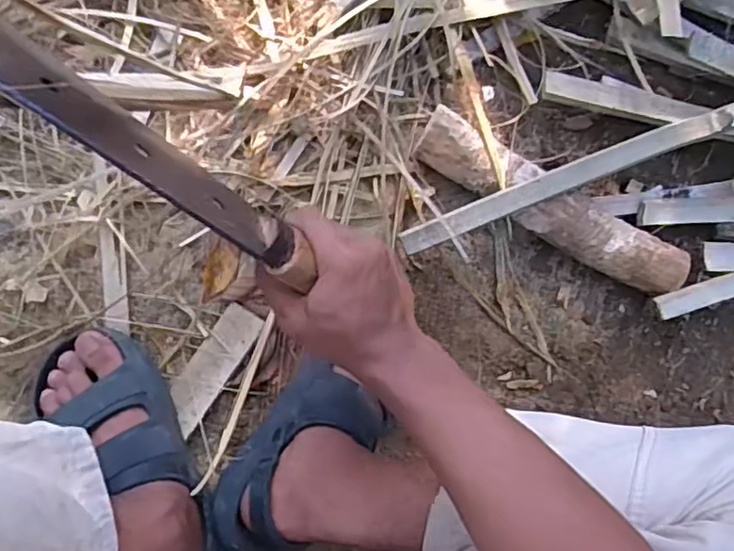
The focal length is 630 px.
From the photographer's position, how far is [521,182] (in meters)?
0.645

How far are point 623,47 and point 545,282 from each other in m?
0.274

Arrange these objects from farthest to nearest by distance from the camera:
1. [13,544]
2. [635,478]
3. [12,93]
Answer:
1. [635,478]
2. [13,544]
3. [12,93]

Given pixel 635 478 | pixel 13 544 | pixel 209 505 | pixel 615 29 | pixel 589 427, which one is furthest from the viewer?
pixel 615 29

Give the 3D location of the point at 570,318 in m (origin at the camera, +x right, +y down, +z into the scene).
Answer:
(0.229, 0.048, 0.700)

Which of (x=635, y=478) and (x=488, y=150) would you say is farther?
(x=488, y=150)

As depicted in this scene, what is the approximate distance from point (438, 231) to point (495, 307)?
115 mm

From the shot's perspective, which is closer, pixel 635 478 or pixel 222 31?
pixel 635 478

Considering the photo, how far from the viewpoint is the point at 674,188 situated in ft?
2.356

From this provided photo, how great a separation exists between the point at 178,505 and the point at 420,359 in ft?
0.838

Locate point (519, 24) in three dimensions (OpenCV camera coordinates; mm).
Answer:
(169, -277, 684)

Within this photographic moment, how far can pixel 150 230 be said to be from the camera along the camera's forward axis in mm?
642

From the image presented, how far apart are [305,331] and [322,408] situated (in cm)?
16.5

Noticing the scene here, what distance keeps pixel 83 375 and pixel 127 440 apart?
3.28 inches

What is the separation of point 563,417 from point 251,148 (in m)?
0.405

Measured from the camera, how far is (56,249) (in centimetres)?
62.8

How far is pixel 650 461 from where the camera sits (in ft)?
1.496

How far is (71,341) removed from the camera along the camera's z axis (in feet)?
1.986

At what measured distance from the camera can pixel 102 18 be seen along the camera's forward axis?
0.650m

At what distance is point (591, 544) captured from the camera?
34.7 cm

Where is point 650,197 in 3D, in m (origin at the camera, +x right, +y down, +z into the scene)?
(0.319, -0.088, 0.692)

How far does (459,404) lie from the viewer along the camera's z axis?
0.407 meters

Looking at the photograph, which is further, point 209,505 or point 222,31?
point 222,31
